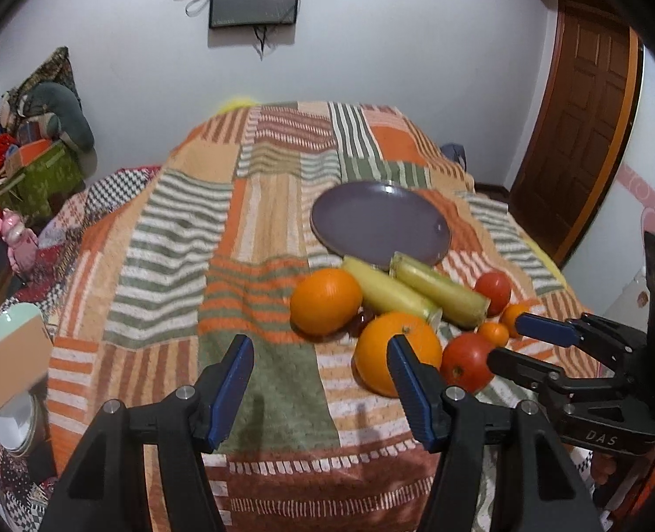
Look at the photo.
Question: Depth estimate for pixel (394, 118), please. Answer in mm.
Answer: 688 mm

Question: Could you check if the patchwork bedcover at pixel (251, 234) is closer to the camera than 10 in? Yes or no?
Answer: no

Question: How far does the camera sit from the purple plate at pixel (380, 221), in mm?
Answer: 366 mm

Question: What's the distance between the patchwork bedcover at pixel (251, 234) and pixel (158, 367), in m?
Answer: 0.204 m

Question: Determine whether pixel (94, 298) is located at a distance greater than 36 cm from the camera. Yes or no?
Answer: no

